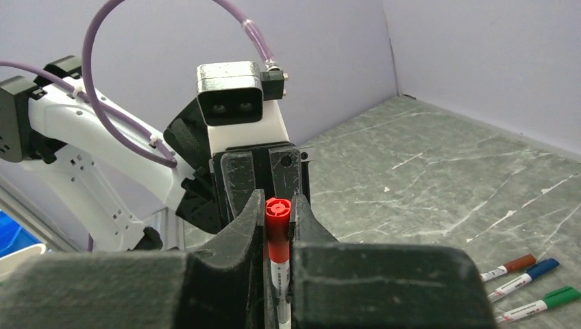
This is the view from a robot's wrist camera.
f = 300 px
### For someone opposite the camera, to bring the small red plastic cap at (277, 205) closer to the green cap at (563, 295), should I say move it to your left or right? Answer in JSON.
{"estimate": "left"}

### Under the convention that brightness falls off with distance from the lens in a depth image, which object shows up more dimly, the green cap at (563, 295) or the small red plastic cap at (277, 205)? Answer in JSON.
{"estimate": "the green cap"}

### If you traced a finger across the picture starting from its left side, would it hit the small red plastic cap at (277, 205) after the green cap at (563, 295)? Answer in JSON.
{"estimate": "no"}

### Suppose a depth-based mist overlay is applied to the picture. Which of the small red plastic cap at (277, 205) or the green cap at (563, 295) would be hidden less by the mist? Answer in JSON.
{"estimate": "the small red plastic cap"}

